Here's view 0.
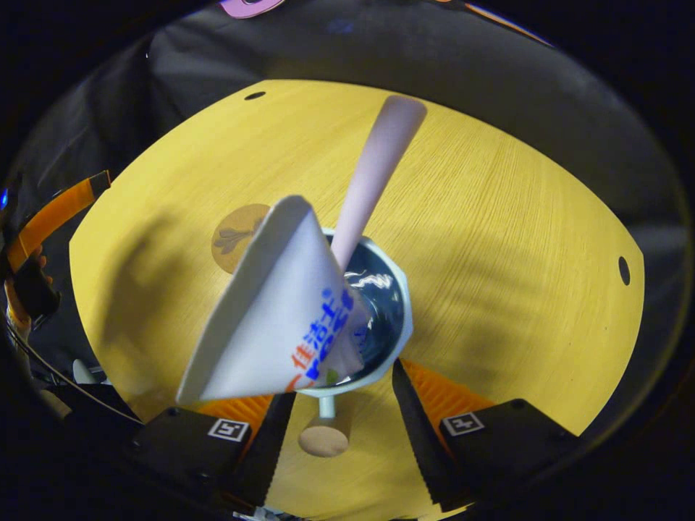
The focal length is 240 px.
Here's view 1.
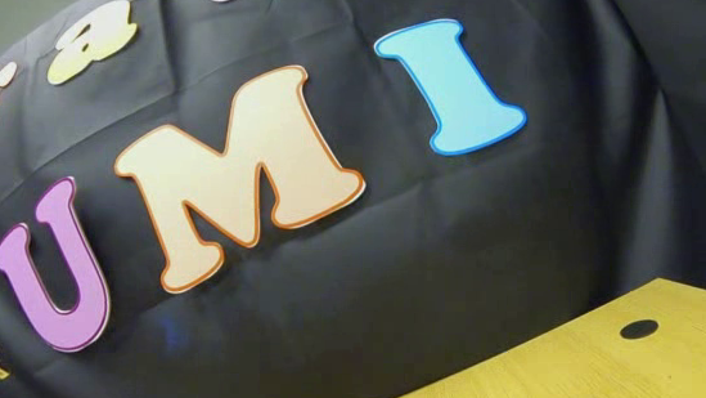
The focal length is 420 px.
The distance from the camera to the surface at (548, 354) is 46.3 cm.
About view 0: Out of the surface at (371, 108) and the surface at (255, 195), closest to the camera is the surface at (255, 195).
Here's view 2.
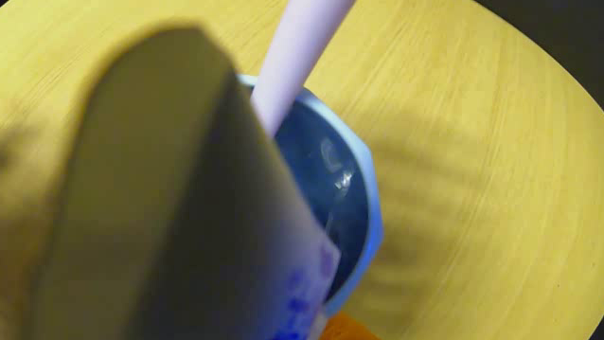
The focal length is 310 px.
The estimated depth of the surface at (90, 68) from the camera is 21.5 cm.
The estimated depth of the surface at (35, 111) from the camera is 19.6 cm.
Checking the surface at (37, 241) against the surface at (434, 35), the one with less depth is the surface at (37, 241).
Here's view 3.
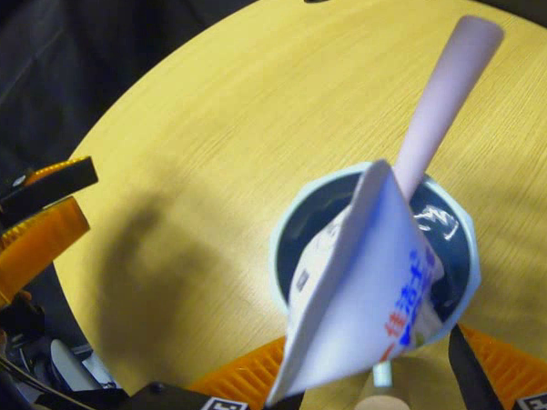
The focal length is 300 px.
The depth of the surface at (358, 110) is 25.7 cm.
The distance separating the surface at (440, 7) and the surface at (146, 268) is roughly 53.8 cm.
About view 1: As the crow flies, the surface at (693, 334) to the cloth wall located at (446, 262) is 36.0 cm.
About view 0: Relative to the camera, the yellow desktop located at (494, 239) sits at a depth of 19.6 cm.
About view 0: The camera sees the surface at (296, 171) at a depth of 24.6 cm.
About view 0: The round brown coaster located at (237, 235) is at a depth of 21.7 cm.
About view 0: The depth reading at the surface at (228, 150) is 28.0 cm.
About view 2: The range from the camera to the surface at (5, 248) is 15.6 cm.
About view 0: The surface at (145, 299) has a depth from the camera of 19.6 cm.
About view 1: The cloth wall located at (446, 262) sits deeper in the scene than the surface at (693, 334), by 25.9 cm.
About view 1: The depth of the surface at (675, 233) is 56.9 cm.
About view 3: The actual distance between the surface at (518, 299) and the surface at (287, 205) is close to 20.9 cm.
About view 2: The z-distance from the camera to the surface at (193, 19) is 24.1 cm.
